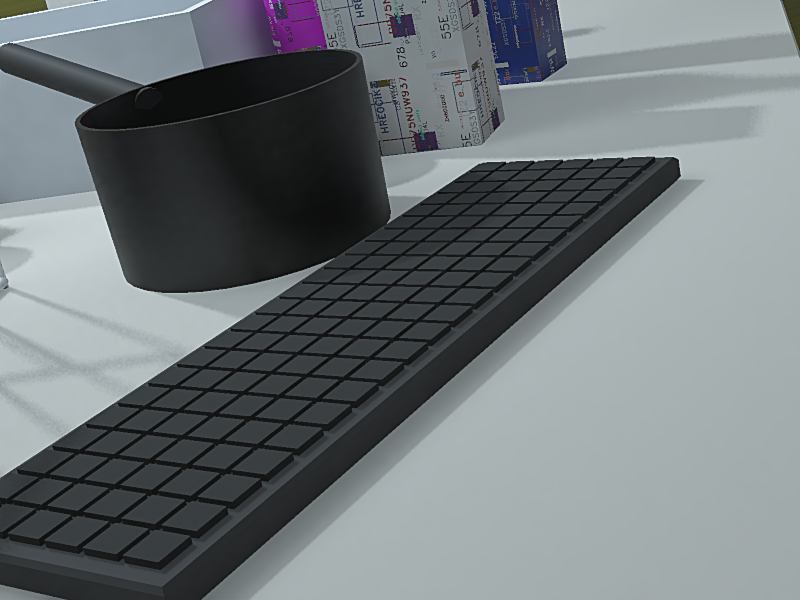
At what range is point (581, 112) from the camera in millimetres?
936

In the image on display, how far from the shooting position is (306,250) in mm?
728

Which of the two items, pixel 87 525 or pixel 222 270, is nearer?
pixel 87 525

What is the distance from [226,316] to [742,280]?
26.0 cm

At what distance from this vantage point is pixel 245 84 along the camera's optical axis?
33.54 inches

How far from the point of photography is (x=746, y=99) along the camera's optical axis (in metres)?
0.878

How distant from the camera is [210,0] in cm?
98.5

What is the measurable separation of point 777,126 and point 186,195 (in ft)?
1.178

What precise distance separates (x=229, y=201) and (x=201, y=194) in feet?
0.050

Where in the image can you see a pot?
[227,166]

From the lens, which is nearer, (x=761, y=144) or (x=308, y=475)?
(x=308, y=475)

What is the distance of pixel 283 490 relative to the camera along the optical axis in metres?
0.462

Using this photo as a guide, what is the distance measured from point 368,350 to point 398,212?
25.3cm

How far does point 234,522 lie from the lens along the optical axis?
0.445 m

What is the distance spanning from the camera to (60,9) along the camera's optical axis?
1.174 m

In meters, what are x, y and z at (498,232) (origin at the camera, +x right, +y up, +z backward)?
(0.050, 0.034, -0.672)

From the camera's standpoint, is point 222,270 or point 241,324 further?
point 222,270

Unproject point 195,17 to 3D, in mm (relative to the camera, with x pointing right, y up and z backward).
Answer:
(-147, 203, -953)
